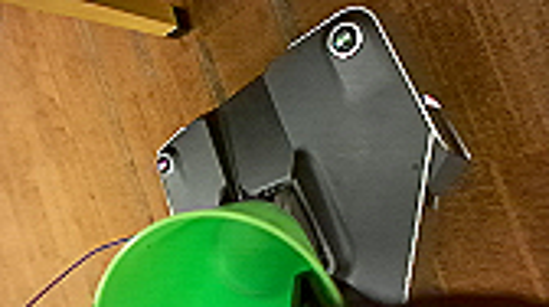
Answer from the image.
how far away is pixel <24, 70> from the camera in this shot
The depth is 1742 mm.
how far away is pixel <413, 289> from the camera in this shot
The depth is 500 mm.
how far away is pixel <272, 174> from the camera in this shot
The depth is 617 mm.
